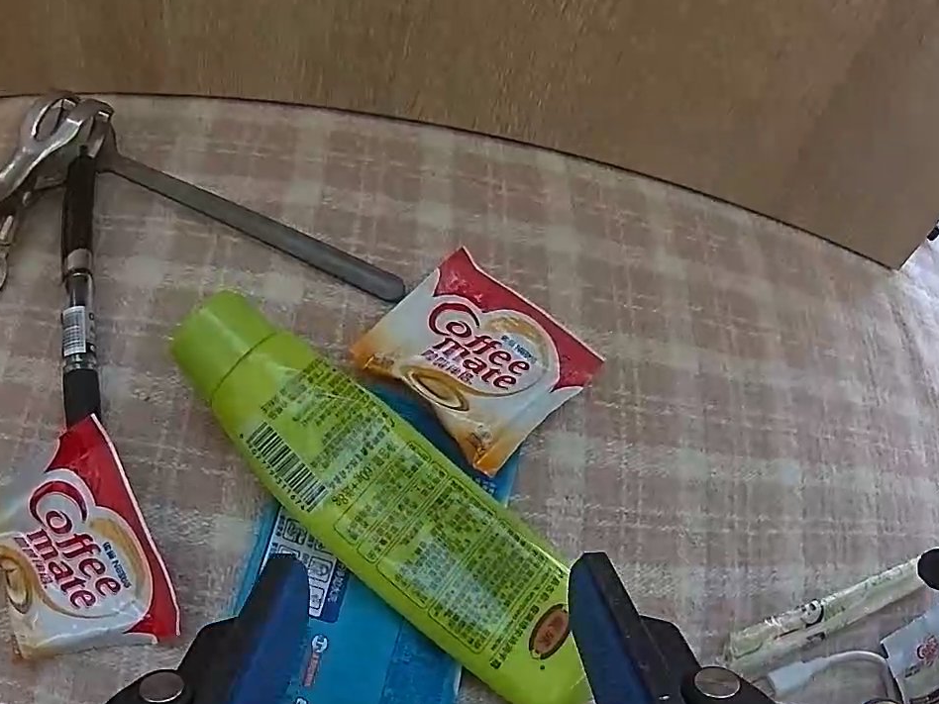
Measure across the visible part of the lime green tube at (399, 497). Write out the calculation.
Physical span ≈ 4.0 cm
Opposite edges: (343, 564), (439, 451)
Span in pixels = √((439 - 343)² + (564 - 451)²) = 148 px
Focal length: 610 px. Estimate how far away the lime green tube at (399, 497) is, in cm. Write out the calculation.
Distance = focal length · physical span / span in pixels = 610 · 4.0 / 148 = 16.5 cm
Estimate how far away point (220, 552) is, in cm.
15.5
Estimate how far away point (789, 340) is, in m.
0.225
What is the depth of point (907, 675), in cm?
16.8
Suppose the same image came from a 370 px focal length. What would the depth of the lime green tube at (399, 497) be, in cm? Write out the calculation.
Distance = focal length · physical span / span in pixels = 370 · 4.0 / 148 = 10.0 cm
